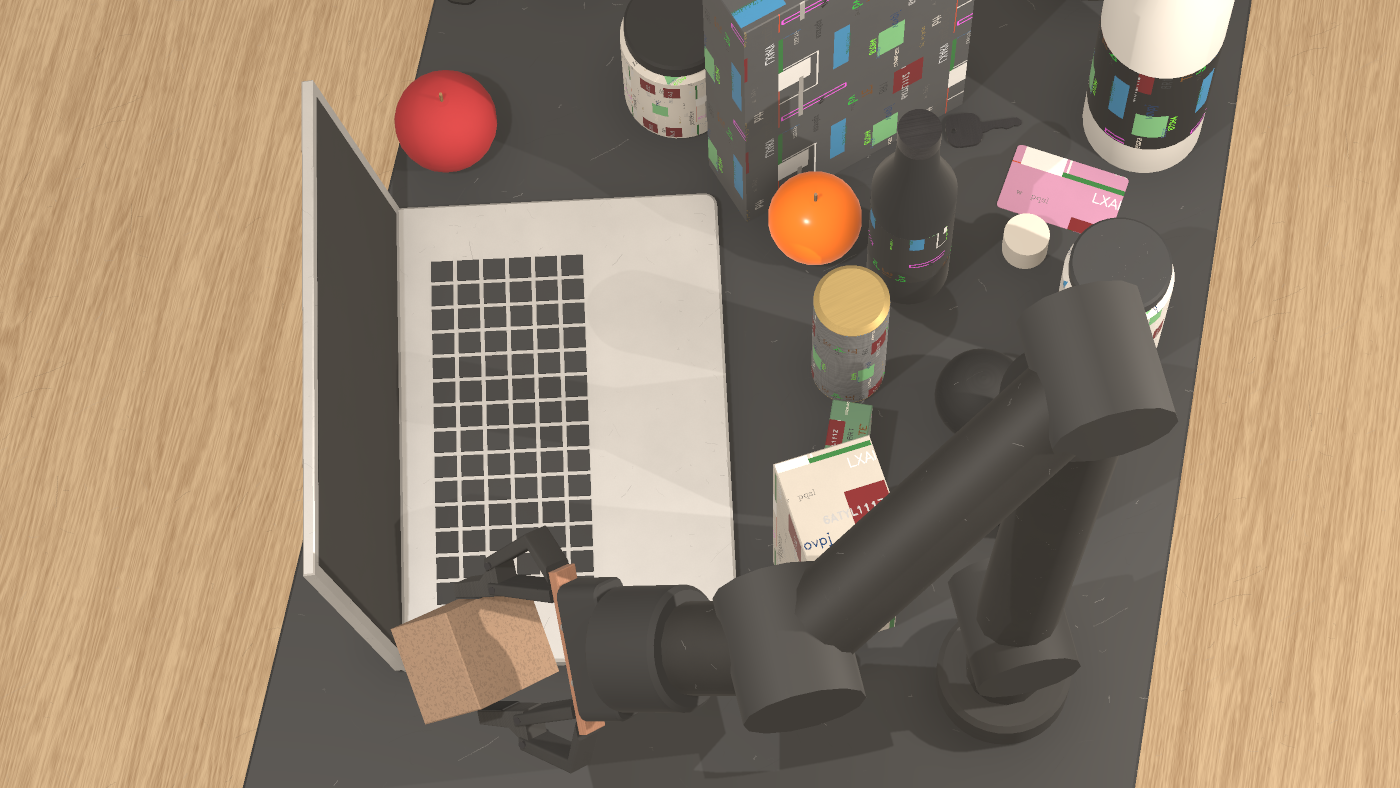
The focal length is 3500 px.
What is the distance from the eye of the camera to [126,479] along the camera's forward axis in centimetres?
334.7

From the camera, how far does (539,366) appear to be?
2.526 meters

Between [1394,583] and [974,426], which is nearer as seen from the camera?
[974,426]

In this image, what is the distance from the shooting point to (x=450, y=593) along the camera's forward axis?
97.01 inches

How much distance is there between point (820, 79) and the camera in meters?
2.429

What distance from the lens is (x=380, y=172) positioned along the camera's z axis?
3.461m

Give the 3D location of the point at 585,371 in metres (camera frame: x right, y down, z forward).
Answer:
(-0.083, -0.016, 2.524)

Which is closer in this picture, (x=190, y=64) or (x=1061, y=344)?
(x=1061, y=344)

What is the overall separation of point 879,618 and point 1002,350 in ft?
2.050

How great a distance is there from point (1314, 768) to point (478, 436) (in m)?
1.064

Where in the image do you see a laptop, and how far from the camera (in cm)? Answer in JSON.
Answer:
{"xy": [504, 389], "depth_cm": 252.0}

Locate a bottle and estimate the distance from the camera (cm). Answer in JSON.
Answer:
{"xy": [913, 212], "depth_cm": 241.3}

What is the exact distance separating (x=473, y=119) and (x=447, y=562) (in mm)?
327

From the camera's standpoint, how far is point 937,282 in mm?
2535

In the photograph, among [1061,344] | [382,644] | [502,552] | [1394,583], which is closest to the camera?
[1061,344]

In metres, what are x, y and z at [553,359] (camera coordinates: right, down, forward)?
(-0.106, -0.025, 2.528)

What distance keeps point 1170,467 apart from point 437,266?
55.0 cm

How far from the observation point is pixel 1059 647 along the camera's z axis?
2.287 meters

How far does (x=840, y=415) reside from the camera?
246.5 cm
